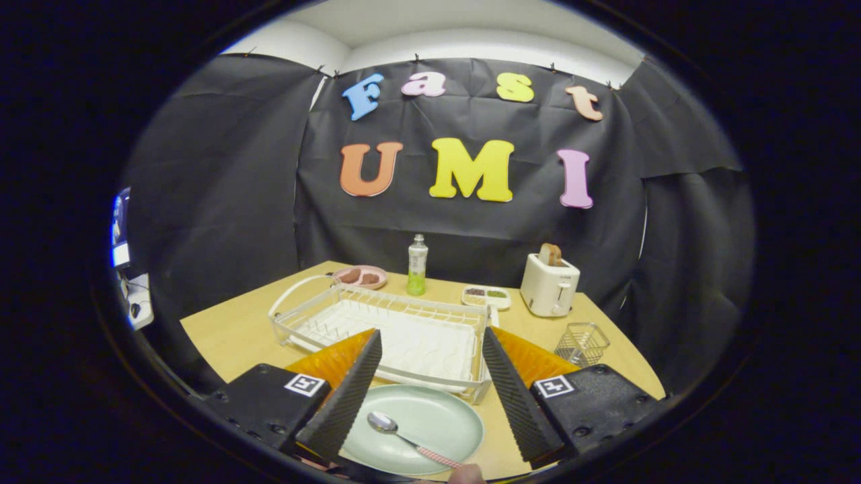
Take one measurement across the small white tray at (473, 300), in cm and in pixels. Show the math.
Real size ≈ 16.6 cm
Edges: (461, 293), (511, 300)
Size in the image = √((511 − 461)² + (300 − 293)²) = 50 px
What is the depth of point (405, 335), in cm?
42.4
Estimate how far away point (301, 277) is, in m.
0.691
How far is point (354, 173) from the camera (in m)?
0.914
